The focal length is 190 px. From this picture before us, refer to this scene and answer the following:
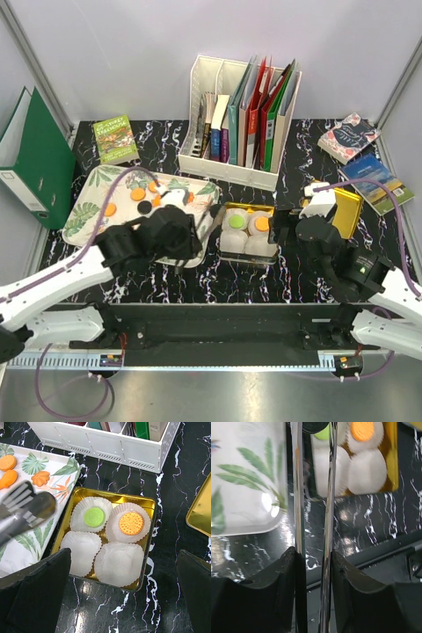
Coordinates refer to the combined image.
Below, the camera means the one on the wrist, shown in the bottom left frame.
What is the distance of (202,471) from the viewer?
15.27 inches

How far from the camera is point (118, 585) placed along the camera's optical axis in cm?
33.5

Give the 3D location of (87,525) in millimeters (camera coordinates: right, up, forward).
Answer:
(-38, 3, 400)

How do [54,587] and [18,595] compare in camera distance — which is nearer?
[18,595]

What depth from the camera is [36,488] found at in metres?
0.468

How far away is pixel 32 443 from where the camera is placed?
20.98 inches

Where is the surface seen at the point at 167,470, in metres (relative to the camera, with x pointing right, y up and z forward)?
(0.138, 0.128, 0.409)

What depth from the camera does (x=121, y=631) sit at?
32.6 cm

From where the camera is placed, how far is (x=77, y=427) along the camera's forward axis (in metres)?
0.391

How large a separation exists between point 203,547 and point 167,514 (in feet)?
0.306

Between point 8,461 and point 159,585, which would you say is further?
point 8,461

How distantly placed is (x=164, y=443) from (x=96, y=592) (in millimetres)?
322

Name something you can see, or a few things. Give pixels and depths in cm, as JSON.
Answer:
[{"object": "tin", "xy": [148, 503], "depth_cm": 35.7}, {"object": "empty cup", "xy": [79, 548], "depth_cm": 38.6}]

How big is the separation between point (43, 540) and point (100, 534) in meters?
0.129

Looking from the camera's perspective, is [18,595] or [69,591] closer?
[18,595]

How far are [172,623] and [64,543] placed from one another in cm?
24.8

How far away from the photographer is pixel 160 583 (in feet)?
1.101

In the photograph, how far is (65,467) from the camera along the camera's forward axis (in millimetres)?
472
